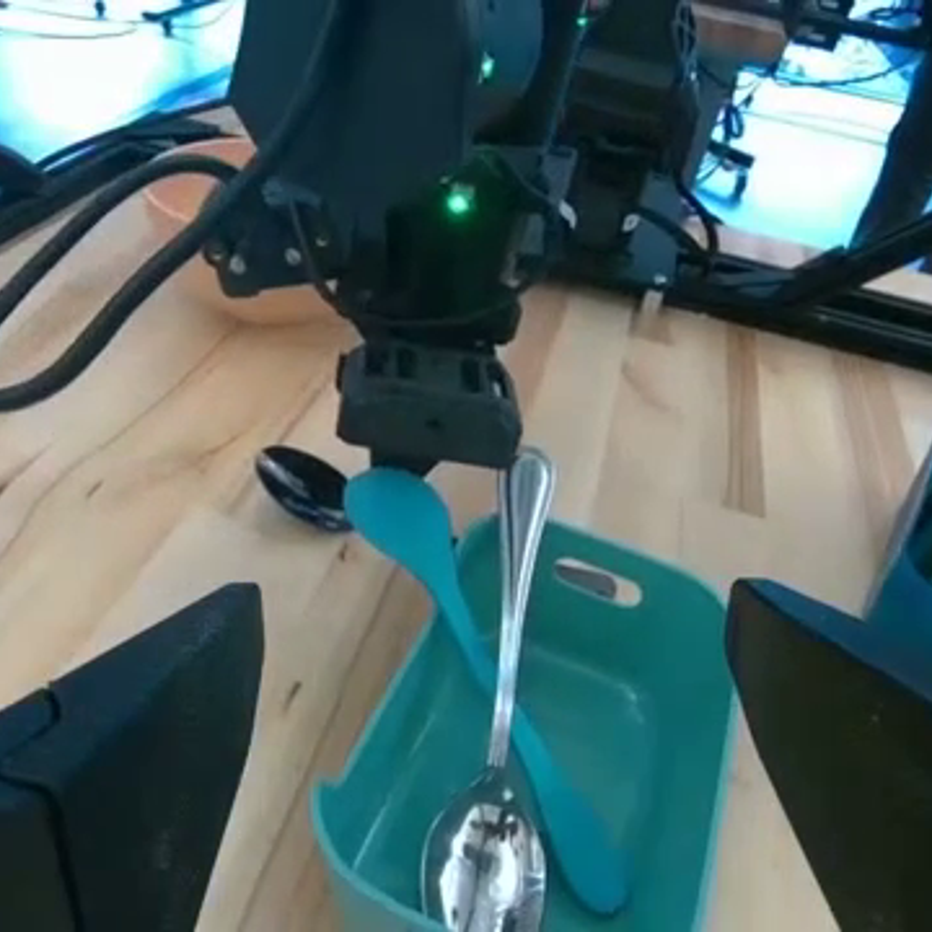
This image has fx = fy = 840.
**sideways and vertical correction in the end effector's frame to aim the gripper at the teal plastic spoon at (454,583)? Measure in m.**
It's 0.003 m left and 0.084 m down.

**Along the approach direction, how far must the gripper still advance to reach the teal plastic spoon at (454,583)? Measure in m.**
Around 0.173 m forward.

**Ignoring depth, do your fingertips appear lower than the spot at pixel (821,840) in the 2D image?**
No.

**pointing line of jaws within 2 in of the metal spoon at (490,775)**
No.

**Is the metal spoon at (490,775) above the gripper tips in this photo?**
No.

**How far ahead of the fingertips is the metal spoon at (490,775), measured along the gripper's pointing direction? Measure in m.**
0.127 m in the pointing direction.

